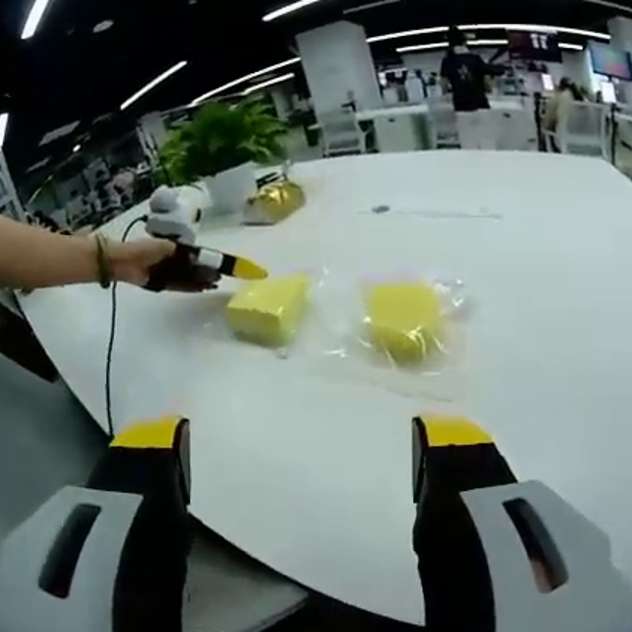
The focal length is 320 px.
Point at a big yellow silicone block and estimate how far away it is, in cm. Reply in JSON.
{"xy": [265, 310], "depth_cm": 35.5}
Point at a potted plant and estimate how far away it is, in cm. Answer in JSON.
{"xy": [216, 149], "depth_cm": 72.5}
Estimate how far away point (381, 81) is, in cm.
453.4
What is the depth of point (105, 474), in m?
0.065
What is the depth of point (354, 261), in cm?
48.1
